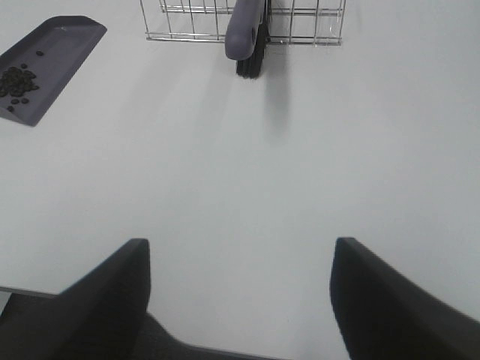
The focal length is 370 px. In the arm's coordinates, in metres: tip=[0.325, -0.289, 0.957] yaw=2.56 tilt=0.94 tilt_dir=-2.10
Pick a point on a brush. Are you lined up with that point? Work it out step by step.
Brush: at (247, 31)
Spot straight below the gripper: (250, 355)
Gap right in the image ≈ 0.004 m
Gap up in the image ≈ 0.266 m
Image right, in the arm's axes = (cos(yaw), sin(yaw)) = (cos(2.56), sin(2.56)) = (-0.836, 0.549)
Image up, in the arm's axes = (-sin(yaw), cos(yaw)) = (-0.549, -0.836)
Move = gap right × image right + gap up × image up = 0.004 × (-0.836, 0.549) + 0.266 × (-0.549, -0.836) = (-0.149, -0.220) m
Target = tip + move = (0.325, -0.289) + (-0.149, -0.220) = (0.176, -0.509) m
Distance to move = √((-0.149)² + (-0.220)²) = 0.266 m
Lined up (within 0.02 m)? 0.266 ≥ 0.02, so no
